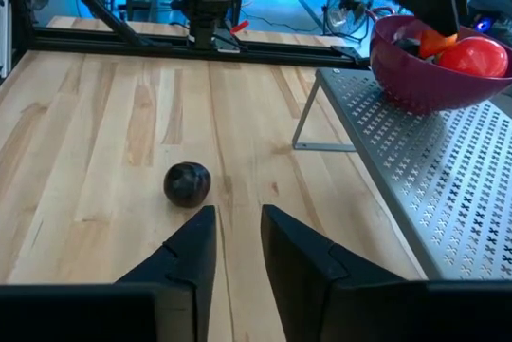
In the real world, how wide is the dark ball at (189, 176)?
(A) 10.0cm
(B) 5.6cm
B
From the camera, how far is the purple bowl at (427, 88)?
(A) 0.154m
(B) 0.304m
B
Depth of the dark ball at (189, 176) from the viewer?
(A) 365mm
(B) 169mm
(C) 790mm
A
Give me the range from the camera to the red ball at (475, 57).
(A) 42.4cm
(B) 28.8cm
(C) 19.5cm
B
